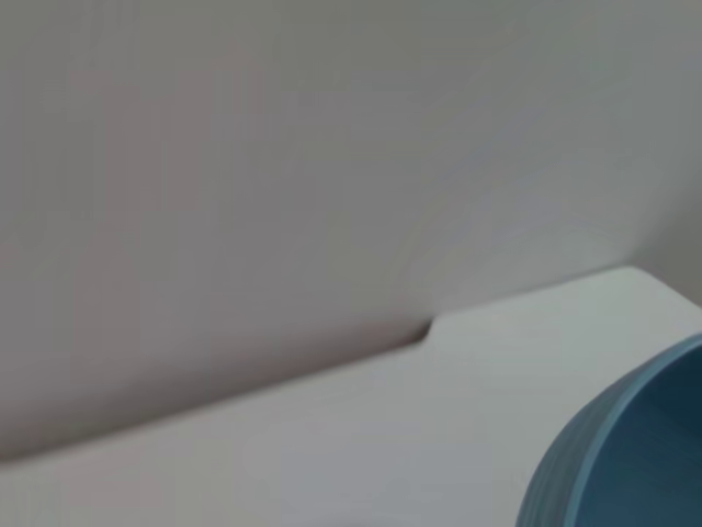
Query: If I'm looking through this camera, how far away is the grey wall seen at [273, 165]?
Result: It's roughly 0.354 m from the lens.
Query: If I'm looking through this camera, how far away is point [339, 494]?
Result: It's roughly 0.350 m from the lens.
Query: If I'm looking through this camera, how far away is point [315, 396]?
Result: It's roughly 0.408 m from the lens.
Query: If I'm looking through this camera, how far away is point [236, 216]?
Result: It's roughly 0.360 m from the lens.
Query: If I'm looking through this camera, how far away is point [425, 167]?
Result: It's roughly 0.421 m from the lens.
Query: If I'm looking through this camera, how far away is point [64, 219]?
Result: It's roughly 0.304 m from the lens.
